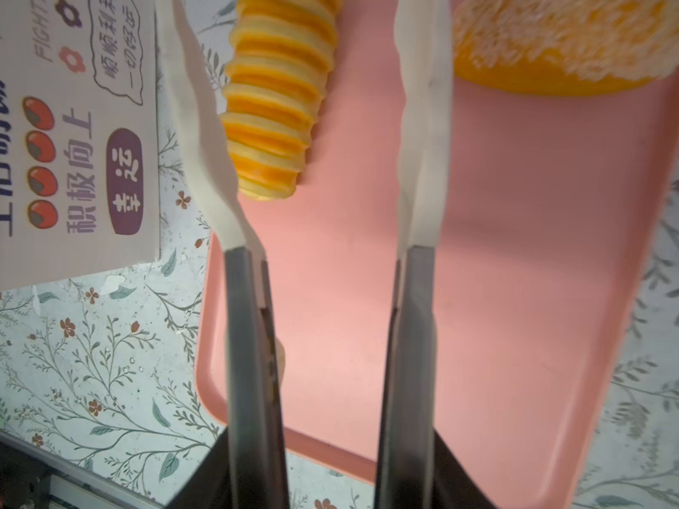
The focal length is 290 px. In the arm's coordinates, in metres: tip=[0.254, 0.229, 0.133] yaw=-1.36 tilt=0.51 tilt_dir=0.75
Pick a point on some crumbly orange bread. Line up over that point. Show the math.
Crumbly orange bread: pixel (565, 39)
Going straight down, the gripper lands at: (370, 317)
Offset right in the picture ≈ 0.093 m
Offset up in the picture ≈ 0.137 m
Picture right, in the arm's axes = (cos(yaw), sin(yaw)) = (cos(-1.36), sin(-1.36)) = (0.209, -0.978)
Picture up, in the arm's axes = (-sin(yaw), cos(yaw)) = (0.978, 0.209)
Move = offset right * picture right + offset up * picture up = 0.093 * (0.209, -0.978) + 0.137 * (0.978, 0.209) = (0.153, -0.062) m
Target = tip + move = (0.254, 0.229) + (0.153, -0.062) = (0.407, 0.167) m
Length of the move = sqrt(0.153^2 + (-0.062)^2) = 0.165 m
Lined up already (within 0.02 m)? 0.165 >= 0.02, so no
